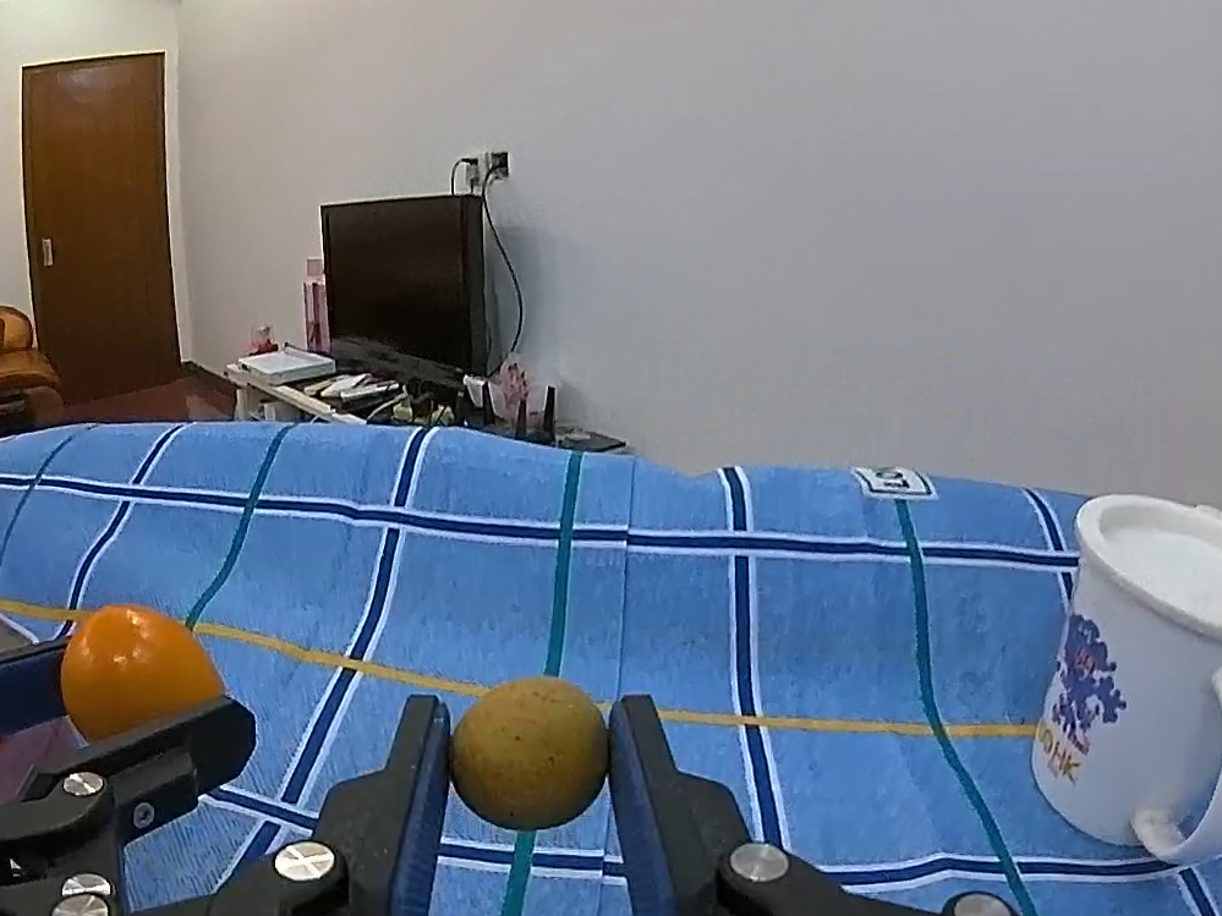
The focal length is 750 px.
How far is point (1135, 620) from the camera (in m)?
0.165
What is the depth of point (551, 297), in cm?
169.0
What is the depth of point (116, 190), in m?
3.502
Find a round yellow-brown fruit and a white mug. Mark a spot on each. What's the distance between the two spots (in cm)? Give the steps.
Round yellow-brown fruit: at (530, 750), depth: about 11.1 cm
White mug: at (1156, 728), depth: about 16.2 cm
Offset across the image: about 19.4 cm
Depth offset = 16.2 - 11.1 = 5.1 cm
Distance = sqrt(offset across the image^2 + depth offset^2) = sqrt(19.4^2 + 5.1^2) = 20.1 cm
